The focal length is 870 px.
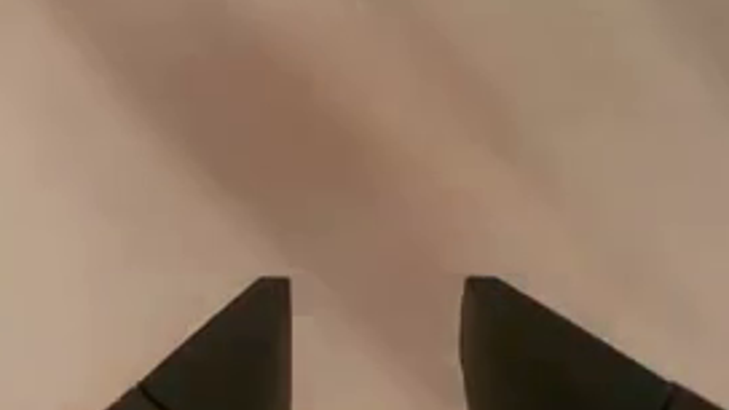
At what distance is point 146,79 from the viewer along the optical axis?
0.521 ft

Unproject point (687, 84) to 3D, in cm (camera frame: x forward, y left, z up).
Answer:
(15.5, -5.6, 2.1)

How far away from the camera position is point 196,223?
167 millimetres

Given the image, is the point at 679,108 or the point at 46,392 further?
the point at 46,392

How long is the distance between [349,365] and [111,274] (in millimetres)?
51

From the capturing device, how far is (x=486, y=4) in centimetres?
15.2

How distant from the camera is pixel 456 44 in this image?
15.5 centimetres

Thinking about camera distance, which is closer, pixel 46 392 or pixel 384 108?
pixel 384 108

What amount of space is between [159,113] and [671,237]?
0.098 metres

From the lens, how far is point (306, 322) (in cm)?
17.3

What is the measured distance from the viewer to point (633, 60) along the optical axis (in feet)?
0.506

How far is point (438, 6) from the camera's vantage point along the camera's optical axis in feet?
0.501

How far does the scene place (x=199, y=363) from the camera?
0.078 metres

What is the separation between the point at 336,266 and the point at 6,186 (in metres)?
0.067

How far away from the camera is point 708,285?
0.548ft

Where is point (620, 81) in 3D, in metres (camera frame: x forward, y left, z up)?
(0.156, -0.045, 0.022)

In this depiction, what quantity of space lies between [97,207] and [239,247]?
2.9 cm

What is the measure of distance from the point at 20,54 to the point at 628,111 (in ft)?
0.369

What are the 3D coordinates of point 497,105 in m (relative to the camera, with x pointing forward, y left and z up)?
(0.158, -0.024, 0.018)

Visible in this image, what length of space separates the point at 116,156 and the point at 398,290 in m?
0.060
